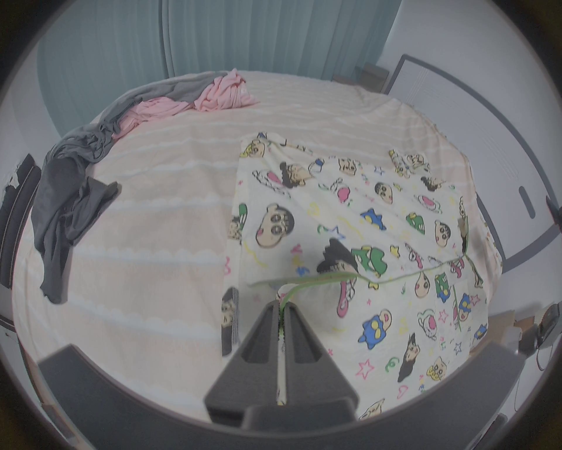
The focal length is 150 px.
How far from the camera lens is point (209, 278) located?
0.484 ft

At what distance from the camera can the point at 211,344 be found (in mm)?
116

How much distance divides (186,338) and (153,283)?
72mm

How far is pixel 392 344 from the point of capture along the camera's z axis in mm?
129

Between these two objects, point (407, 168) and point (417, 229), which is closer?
point (417, 229)

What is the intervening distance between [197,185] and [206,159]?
0.201 feet

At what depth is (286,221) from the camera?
163mm

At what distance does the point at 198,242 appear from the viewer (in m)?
0.165

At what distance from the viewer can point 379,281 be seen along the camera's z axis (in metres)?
0.162

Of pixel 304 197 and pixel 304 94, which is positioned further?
pixel 304 94

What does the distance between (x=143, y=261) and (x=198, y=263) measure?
0.077 meters

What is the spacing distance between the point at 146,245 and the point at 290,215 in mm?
185

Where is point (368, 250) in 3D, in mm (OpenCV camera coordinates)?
(114, 34, 178)

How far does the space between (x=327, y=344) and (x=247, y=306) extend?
9.0cm

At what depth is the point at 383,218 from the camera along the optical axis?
0.218 metres

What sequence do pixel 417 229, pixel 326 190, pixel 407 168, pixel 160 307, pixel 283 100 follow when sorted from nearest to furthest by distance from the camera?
pixel 160 307, pixel 326 190, pixel 417 229, pixel 407 168, pixel 283 100

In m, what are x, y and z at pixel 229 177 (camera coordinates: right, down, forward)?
(-0.075, -0.070, 0.216)

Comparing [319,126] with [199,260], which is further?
[319,126]

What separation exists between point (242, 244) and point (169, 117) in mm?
435

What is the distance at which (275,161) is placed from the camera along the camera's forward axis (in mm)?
224

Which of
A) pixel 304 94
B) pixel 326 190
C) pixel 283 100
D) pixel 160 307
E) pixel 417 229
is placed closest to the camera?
pixel 160 307

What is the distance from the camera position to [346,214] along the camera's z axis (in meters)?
0.194

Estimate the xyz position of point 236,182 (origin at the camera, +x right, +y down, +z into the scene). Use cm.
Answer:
(-6.2, -6.0, 20.8)
